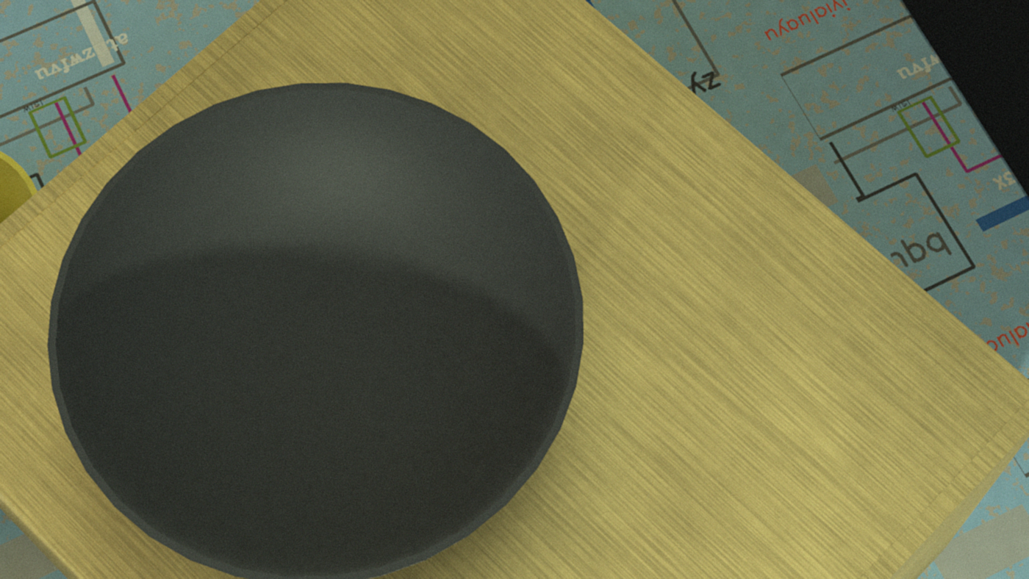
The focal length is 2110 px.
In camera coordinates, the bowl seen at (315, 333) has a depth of 84 cm.
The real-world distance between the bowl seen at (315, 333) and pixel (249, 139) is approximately 8 cm.
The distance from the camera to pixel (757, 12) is 116 cm.
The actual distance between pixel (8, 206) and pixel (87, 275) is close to 28 cm.
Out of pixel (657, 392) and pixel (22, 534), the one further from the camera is pixel (22, 534).
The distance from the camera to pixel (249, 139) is 83 cm.
